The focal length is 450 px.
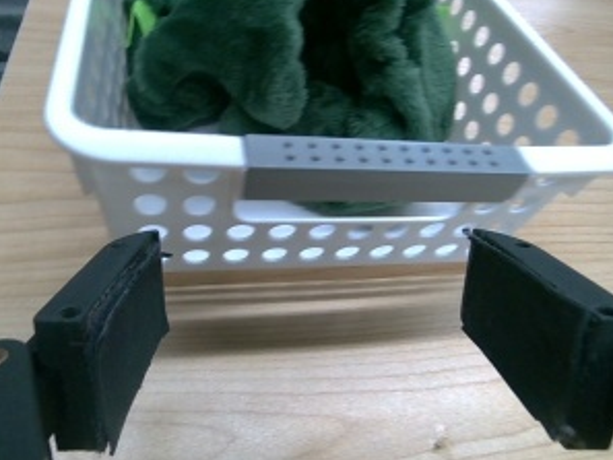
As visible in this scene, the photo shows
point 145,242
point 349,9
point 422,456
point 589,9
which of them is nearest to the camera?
point 145,242

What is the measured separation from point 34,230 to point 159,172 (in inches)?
3.54

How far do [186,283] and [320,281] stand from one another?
53 mm

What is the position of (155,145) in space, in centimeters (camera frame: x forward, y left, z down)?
(10.4, 3.6, -2.0)

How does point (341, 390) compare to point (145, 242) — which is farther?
point (341, 390)

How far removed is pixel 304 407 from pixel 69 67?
0.126 m

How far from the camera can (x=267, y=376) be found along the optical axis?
6.03 inches

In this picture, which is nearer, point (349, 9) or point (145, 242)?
point (145, 242)

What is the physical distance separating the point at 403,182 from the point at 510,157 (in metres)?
0.034

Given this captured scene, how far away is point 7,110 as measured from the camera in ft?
0.658

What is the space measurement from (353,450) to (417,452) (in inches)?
0.86

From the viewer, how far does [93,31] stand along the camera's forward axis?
0.141m

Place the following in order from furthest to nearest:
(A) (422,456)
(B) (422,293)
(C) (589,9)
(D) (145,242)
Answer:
(C) (589,9)
(B) (422,293)
(A) (422,456)
(D) (145,242)

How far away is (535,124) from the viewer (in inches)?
7.11

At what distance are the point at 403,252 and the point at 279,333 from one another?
5.7 centimetres

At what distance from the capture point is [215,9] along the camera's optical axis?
14.7cm

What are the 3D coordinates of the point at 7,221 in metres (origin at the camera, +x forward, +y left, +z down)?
(0.166, 0.117, -0.003)

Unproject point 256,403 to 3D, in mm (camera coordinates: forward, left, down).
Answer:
(147, 17, 57)

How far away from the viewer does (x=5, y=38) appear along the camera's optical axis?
1133 mm

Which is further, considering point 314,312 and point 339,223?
point 314,312

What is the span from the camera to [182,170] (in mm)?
106

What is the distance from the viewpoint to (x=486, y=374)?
17.3 centimetres

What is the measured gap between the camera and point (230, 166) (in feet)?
0.352
